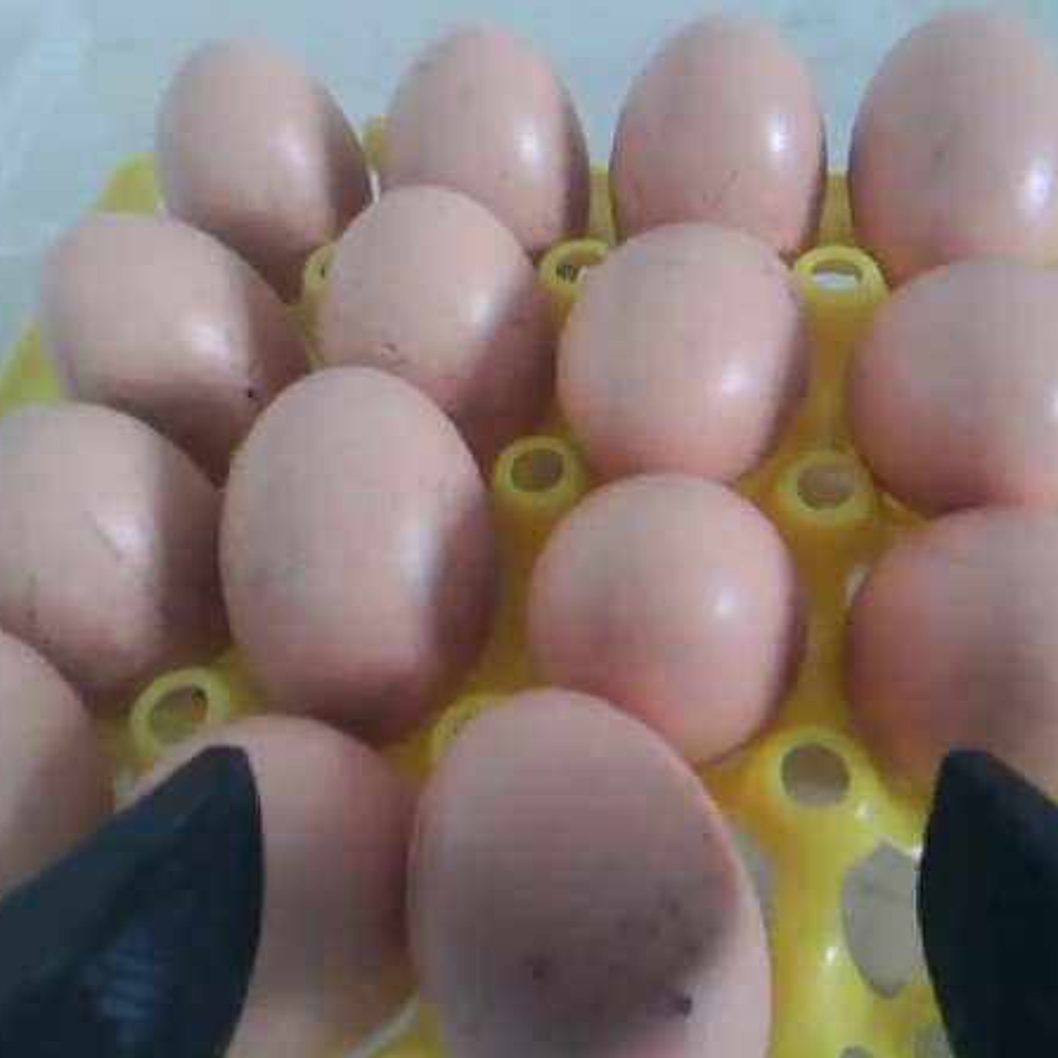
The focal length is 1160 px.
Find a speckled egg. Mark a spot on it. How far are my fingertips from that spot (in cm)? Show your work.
Where the fingertips would meet: at (599, 829), depth ≈ 12.0 cm
Speckled egg: at (583, 910), depth ≈ 13.1 cm
Forward = object depth - fingertip depth = 13.1 - 12.0 = 1.1 cm
Right of the fingertips ≈ -0.2 cm
Down from the fingertips ≈ 1.2 cm
Total distance = √(forward² + right² + down²) = √(1.1² + (-0.2)² + 1.2²) = 1.6 cm
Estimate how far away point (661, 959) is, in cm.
13.0
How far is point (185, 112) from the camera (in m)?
0.23
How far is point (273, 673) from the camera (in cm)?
17.7
